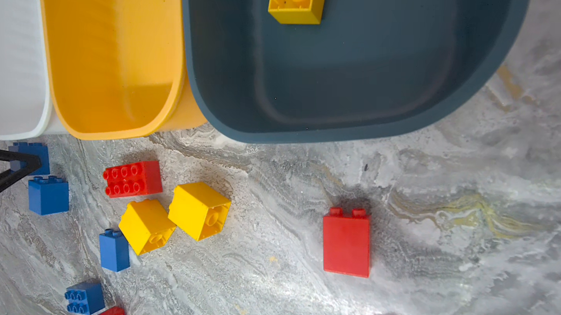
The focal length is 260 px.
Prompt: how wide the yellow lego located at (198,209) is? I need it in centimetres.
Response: 5.2 centimetres.

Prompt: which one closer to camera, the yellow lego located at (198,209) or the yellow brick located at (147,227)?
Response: The yellow lego.

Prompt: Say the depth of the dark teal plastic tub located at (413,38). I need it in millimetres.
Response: 160 millimetres.

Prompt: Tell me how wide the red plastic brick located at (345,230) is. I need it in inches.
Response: 1.2 inches.

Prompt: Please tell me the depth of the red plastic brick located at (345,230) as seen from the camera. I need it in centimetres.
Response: 18.1 centimetres.

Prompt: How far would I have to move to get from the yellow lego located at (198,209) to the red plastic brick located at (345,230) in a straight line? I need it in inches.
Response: 4.7 inches.

